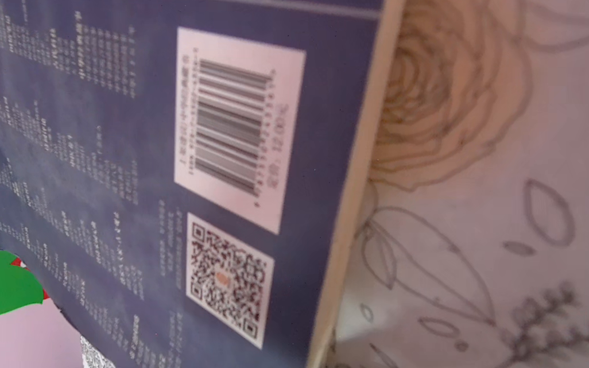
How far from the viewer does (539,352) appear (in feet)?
0.231

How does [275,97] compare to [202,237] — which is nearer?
[275,97]

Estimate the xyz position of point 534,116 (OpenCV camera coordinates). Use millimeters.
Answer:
(31, -9, 59)

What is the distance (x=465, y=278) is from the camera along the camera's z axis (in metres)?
0.072

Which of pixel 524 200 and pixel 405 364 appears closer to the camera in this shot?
pixel 524 200

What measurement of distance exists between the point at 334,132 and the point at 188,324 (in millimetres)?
66

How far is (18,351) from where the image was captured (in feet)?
0.854

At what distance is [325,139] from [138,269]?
73mm

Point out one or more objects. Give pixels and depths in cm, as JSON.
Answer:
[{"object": "navy paperback", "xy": [162, 167], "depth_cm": 8.8}]

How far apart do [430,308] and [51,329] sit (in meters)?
0.313

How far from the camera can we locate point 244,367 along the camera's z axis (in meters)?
0.093

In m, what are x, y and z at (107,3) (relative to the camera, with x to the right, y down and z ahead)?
(-0.044, -0.040, 0.083)

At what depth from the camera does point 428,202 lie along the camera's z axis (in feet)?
0.230

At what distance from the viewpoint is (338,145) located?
0.212 feet

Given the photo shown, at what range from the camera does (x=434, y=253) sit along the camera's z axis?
7.3cm

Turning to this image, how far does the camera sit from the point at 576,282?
0.210 feet

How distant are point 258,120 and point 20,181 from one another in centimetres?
12.3
